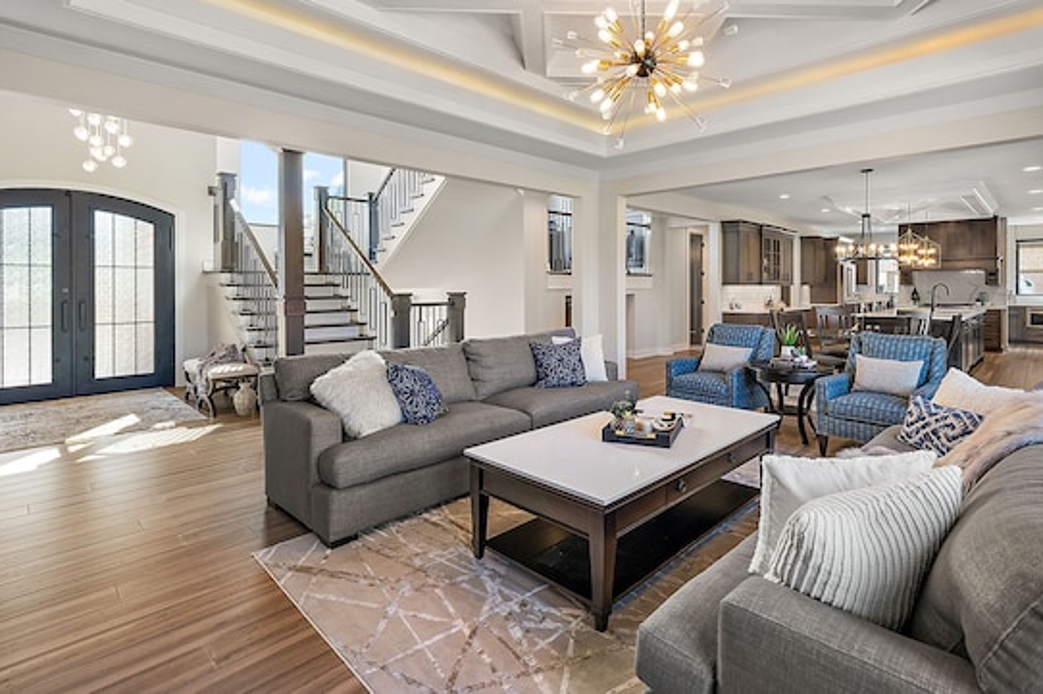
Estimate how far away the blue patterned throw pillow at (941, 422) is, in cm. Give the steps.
Edges: (907, 403), (979, 426)
Real size ≈ 34.3 cm
Apparent size = √((979 − 907)² + (426 − 403)²) = 76 px
Focal length ≈ 560 px
Distance from the camera = focal length × real size / apparent size = 560 × 34.3 / 76 = 252.7 cm
